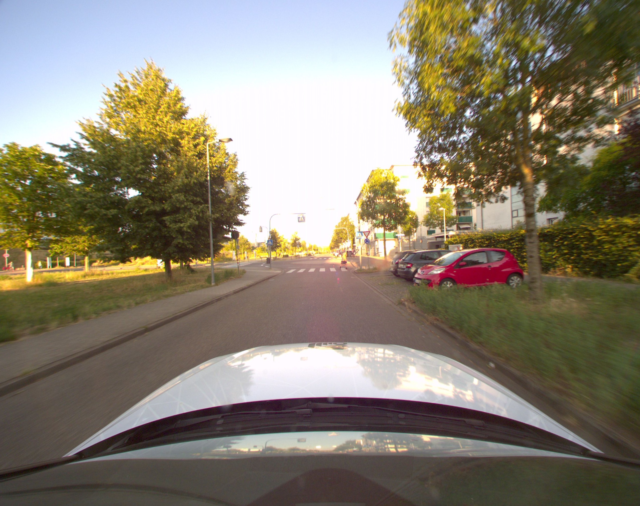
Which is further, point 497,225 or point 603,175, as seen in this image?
point 497,225

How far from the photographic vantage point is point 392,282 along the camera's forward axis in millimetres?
11320

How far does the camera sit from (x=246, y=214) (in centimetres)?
1456

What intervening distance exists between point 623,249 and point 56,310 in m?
17.9

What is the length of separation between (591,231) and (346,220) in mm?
45118

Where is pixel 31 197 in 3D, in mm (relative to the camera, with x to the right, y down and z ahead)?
(-16142, -2938, 13189)

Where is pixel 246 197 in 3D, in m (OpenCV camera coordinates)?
(-4.53, -3.08, 13.83)

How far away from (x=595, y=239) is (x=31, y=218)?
28.5 m

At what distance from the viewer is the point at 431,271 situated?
8.26 m

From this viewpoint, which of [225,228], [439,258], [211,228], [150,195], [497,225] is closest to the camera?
[439,258]

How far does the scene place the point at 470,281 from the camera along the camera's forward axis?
26.1ft

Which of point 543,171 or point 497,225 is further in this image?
point 497,225

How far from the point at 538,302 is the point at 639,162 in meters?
9.93

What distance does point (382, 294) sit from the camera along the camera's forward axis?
8836 millimetres

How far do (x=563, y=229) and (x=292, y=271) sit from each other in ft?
60.1

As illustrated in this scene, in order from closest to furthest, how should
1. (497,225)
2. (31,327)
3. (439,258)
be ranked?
(31,327)
(439,258)
(497,225)

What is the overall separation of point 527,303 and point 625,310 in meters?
1.33

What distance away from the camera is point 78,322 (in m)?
5.61

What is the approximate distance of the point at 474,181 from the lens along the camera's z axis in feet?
20.2

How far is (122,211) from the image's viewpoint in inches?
431

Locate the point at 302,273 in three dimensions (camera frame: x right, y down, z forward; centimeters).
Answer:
(-182, 177, 1964)

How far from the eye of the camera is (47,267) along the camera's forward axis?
48.8 m

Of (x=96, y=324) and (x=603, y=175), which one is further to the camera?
(x=603, y=175)
